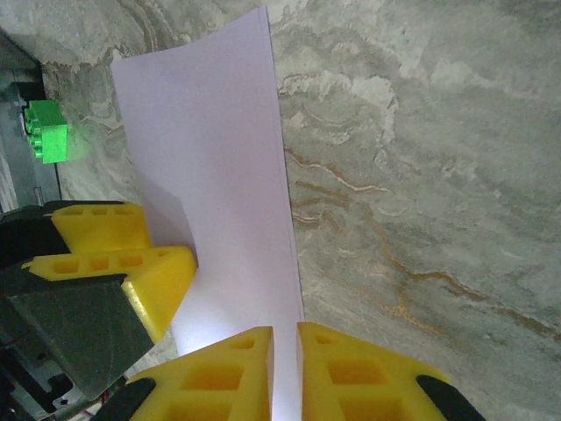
Getting the TCP in line with the paper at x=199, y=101 takes 0.036m left and 0.052m up.
The approach depth from the fingertips to the green block is about 0.226m.
The gripper is lined up with the green block once it moves 0.202m left and 0.016m up.
Along the camera's viewing axis, the paper is 0.146m out.
